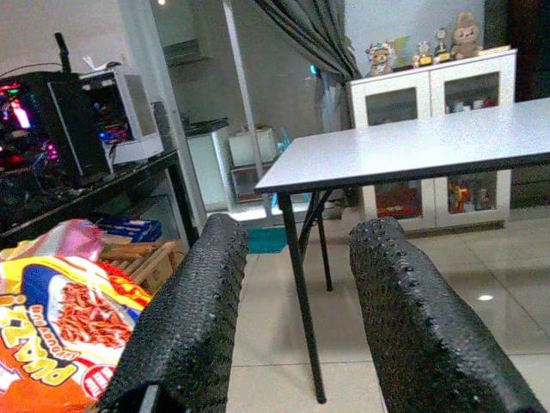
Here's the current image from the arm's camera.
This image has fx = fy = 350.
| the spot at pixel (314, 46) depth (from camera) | 171.2 centimeters |
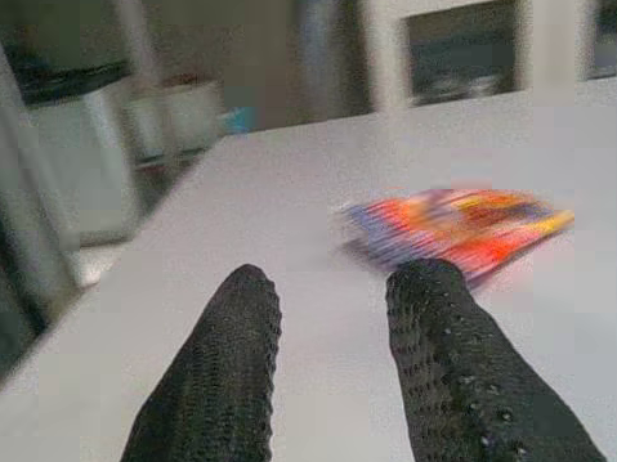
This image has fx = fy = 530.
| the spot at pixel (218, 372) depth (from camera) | 6.7 centimeters |
